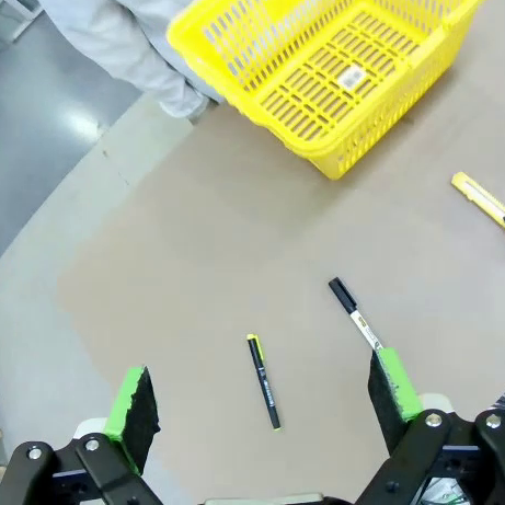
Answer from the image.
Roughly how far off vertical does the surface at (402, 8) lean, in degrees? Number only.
7

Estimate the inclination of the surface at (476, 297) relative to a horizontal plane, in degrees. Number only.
0

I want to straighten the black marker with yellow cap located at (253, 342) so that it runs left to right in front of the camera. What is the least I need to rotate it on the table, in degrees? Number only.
74

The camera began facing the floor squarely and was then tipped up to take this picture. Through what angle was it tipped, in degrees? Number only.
20

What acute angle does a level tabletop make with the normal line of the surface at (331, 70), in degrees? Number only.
89

